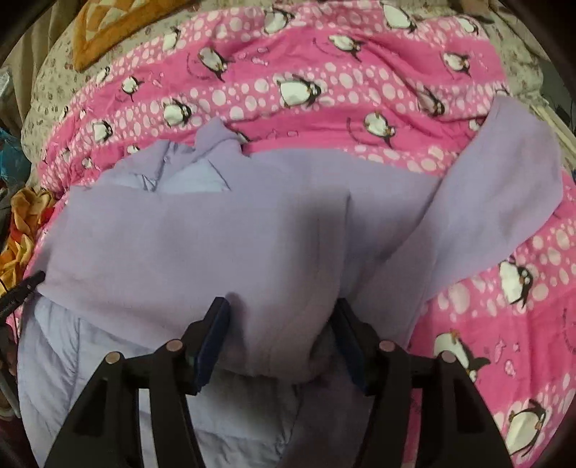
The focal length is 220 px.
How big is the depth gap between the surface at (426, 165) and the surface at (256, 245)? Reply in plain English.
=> It's 5.0 cm farther away.
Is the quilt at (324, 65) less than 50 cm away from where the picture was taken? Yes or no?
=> Yes
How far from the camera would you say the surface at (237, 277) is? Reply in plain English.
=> The surface at (237, 277) sits about 12.5 cm away.
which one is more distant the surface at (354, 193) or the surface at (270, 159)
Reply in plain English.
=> The surface at (270, 159) is further.
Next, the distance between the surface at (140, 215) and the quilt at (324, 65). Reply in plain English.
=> About 26.7 cm, straight-line.
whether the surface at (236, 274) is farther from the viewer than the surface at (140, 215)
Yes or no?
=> No
